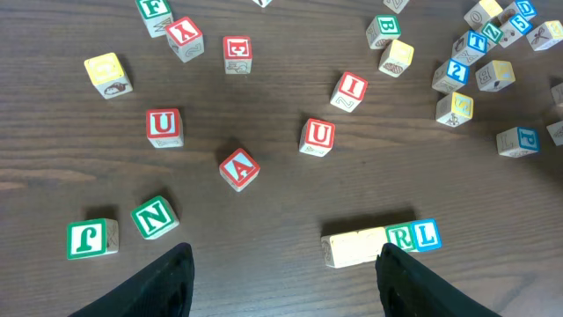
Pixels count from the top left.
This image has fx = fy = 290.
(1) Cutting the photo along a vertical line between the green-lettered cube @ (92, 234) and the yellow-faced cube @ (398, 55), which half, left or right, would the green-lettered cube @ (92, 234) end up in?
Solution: left
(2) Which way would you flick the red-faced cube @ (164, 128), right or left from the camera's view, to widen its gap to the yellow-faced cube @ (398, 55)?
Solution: left
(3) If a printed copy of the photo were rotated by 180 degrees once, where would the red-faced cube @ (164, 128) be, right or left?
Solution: right
